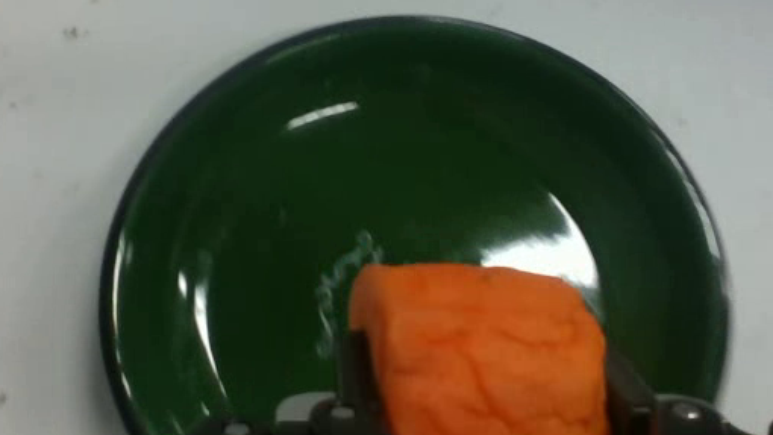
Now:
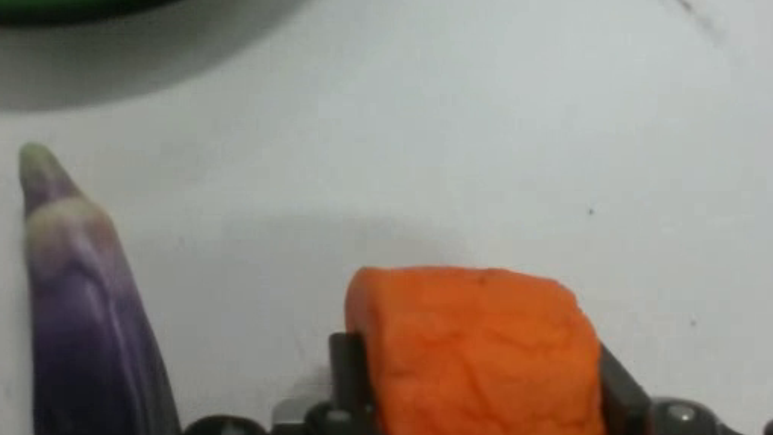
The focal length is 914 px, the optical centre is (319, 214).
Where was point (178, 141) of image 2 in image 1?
out of view
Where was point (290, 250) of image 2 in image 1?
out of view
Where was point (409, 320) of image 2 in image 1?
moved
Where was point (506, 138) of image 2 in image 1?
out of view
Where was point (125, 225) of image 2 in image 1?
out of view
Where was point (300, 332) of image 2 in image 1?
out of view
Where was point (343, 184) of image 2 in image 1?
out of view
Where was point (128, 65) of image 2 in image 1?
out of view
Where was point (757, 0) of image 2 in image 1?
out of view
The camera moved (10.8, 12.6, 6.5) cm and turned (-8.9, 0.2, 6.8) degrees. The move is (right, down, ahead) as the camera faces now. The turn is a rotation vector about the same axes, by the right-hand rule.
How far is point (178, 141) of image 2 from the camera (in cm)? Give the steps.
In image 1: out of view, so can't triangulate
Depth ≈ 24.2 cm
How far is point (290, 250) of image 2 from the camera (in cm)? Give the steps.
In image 1: out of view, so can't triangulate
Depth ≈ 23.4 cm
